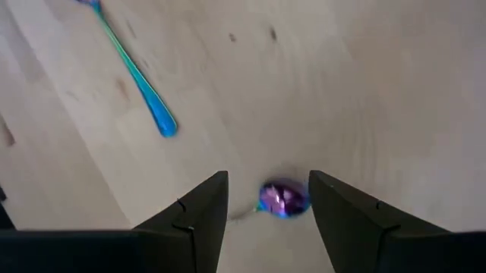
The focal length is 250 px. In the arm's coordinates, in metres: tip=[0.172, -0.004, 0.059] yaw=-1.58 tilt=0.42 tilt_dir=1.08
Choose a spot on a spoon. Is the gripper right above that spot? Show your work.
Spoon: pixel (282, 199)
Spot straight below the gripper: (293, 151)
Error right in the image ≈ -0.004 m
Error up in the image ≈ -0.031 m
Image right, in the arm's axes = (cos(yaw), sin(yaw)) = (cos(-1.58), sin(-1.58)) = (-0.009, -1.000)
Image up, in the arm's axes = (-sin(yaw), cos(yaw)) = (1.000, -0.009)
Move = error right × image right + error up × image up = -0.004 × (-0.009, -1.000) + (-0.031) × (1.000, -0.009) = (-0.031, 0.004) m
New position = tip + move = (0.172, -0.004) + (-0.031, 0.004) = (0.141, 0.000) m
Length of the move = √((-0.031)² + 0.004²) = 0.031 m
Lined up (within 0.02 m)? 0.031 ≥ 0.02, so no
